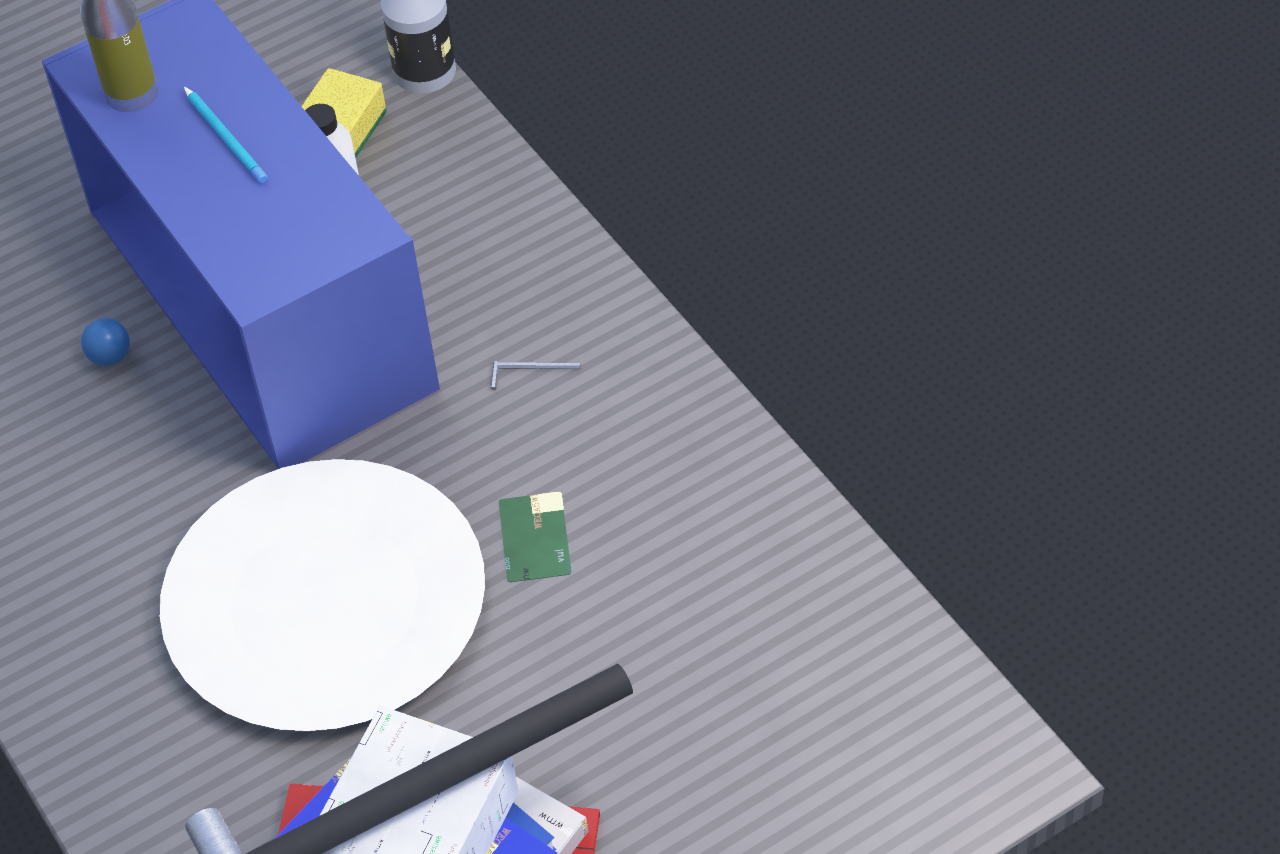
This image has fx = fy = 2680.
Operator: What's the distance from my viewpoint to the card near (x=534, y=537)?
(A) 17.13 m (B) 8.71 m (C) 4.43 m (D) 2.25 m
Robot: D
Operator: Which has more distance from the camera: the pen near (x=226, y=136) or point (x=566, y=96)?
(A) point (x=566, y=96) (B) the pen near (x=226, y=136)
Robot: A
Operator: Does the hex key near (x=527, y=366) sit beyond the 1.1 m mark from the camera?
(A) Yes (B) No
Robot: A
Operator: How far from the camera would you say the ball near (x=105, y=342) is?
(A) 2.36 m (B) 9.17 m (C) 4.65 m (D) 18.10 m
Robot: A
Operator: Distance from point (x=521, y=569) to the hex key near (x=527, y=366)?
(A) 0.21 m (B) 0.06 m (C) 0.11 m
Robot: A
